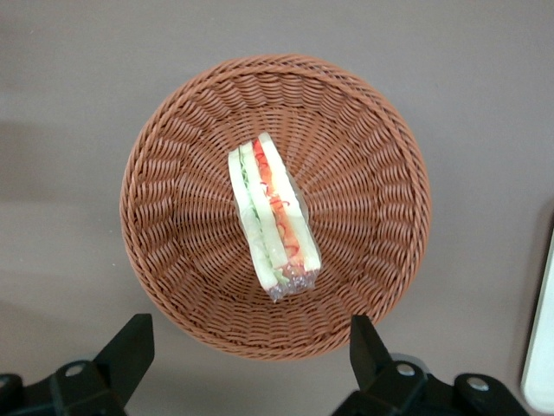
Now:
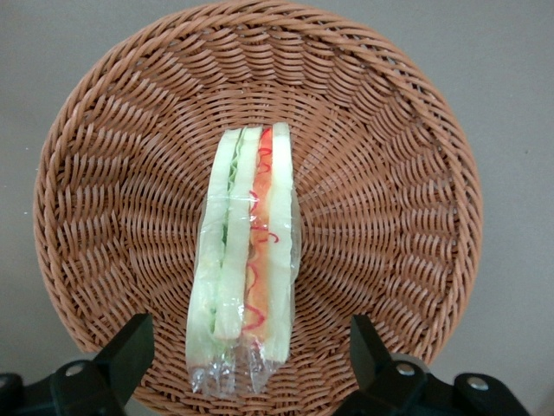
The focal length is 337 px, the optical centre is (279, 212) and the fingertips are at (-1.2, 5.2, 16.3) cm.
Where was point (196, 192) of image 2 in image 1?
[225, 202]
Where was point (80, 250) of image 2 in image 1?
[164, 270]
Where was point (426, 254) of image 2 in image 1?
[396, 218]
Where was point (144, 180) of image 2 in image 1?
[186, 208]
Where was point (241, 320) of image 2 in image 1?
[286, 254]
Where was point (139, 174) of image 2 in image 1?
[182, 205]
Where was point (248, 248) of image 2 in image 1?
[273, 215]
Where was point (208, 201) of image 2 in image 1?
[237, 199]
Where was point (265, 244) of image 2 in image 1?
[282, 209]
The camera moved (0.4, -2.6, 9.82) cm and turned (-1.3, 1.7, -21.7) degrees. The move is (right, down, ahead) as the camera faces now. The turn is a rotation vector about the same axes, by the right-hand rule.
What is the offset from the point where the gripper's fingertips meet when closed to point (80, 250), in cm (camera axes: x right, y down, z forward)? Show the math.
Match in image 1: (164, 270)
Lens distortion: small
With the camera's turn undone = (164, 270) rotated by (1.3, -1.7, 21.7) degrees = (141, 214)
Shift in x = 141 - 80 = 61 px
Pixels from centre = 141 - 279 = -138 px
Depth = (focal length × move right - pixels from centre × move ahead) / shift = (337 × 0.4 - (-138) × 9.82) / 61 = (134.8 - (-1355.16)) / 61 = 1489.96 / 61 = 24.4 cm
Right of the camera ≈ -14.6 cm
Down from the camera ≈ 2.8 cm
From the fingertips = (right, down, depth) - fingertips = (-14.6, 2.8, 24.4) - (-1.2, 5.2, 16.3) = (-13.4, -2.4, 8.1) cm
Between the fingers? no
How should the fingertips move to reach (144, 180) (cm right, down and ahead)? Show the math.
Match in image 1: (186, 208)
Lens distortion: small
With the camera's turn undone = (186, 208) rotated by (1.3, -1.7, 21.7) degrees = (185, 164)
Shift in x = 185 - 144 = 41 px
Pixels from centre = 185 - 279 = -94 px
Depth = (focal length × move right - pixels from centre × move ahead) / shift = (337 × 0.4 - (-94) × 9.82) / 41 = (134.8 - (-923.08)) / 41 = 1057.88 / 41 = 25.8 cm
Right of the camera = (x - centre x) × depth / focal length = (144 - 279) × 25.8 / 337 = -10.3 cm
Down from the camera = (y - centre y) × depth / focal length = (180 - 212) × 25.8 / 337 = -2.4 cm
From the fingertips = (right, down, depth) - fingertips = (-10.3, -2.4, 25.8) - (-1.2, 5.2, 16.3) = (-9.1, -7.6, 9.5) cm
Between the fingers? no
